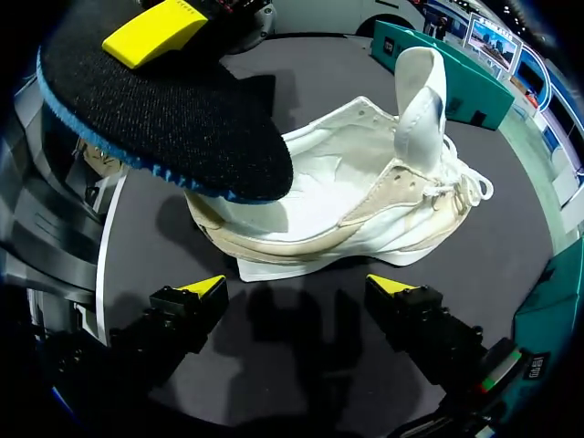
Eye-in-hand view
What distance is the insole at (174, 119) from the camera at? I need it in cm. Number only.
4.3
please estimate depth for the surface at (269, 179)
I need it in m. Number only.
0.074
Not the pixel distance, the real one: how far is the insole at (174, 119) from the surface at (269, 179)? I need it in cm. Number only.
4.2
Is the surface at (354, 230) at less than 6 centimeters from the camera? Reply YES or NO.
NO
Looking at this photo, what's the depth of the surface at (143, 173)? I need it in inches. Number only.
10.0
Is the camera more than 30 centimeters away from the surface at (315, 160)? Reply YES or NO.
NO
